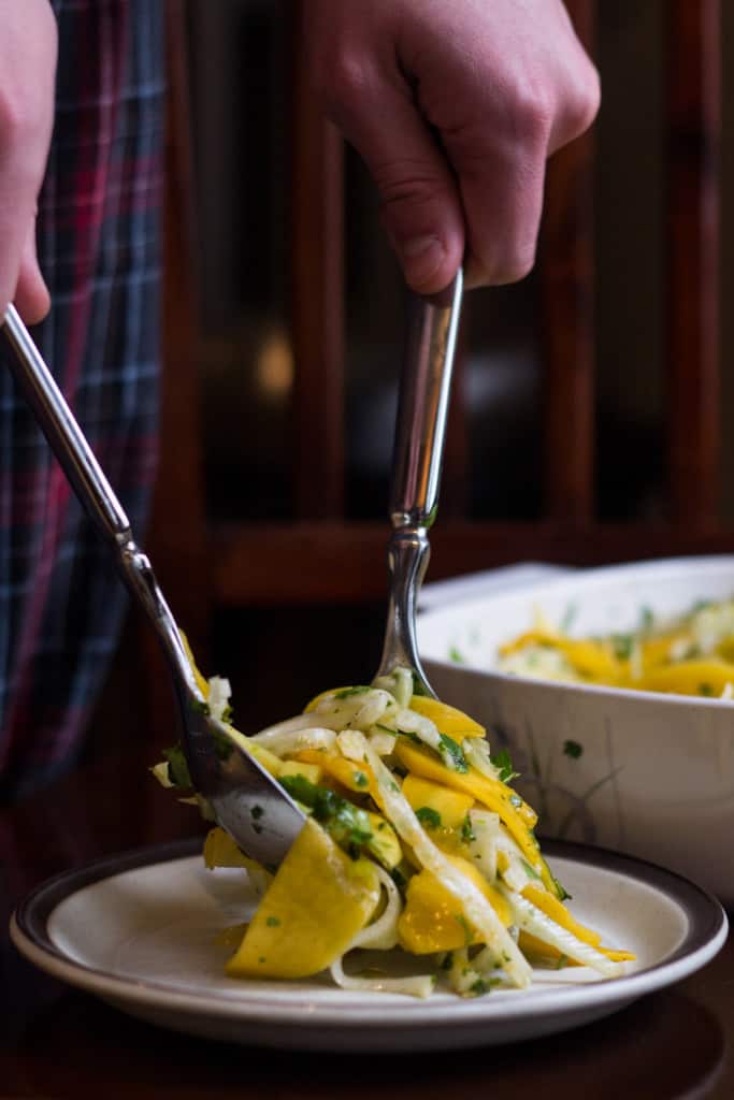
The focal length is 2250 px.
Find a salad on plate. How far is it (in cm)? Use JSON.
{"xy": [394, 853], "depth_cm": 61.7}
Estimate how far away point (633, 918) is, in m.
0.654
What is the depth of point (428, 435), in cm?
74.7
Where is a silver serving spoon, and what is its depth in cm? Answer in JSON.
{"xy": [418, 469], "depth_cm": 74.3}
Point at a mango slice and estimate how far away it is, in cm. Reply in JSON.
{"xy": [307, 911], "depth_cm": 60.4}
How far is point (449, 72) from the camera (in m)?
0.755
